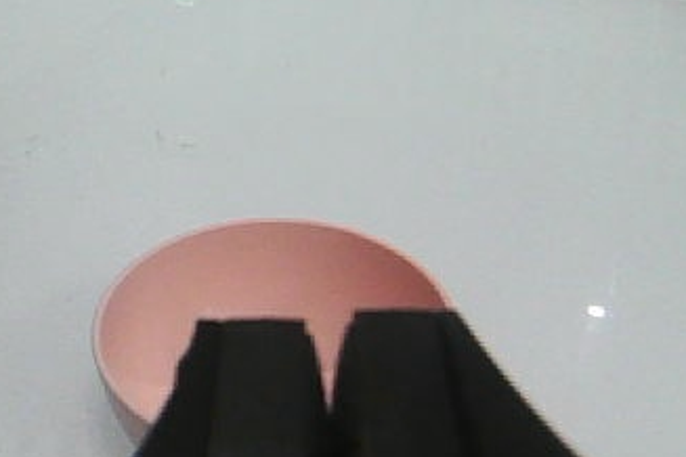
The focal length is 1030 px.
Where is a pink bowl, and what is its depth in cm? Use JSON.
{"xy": [313, 271], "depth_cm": 45.0}
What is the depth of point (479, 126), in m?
0.66
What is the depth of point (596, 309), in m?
0.50
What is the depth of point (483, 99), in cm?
69.7
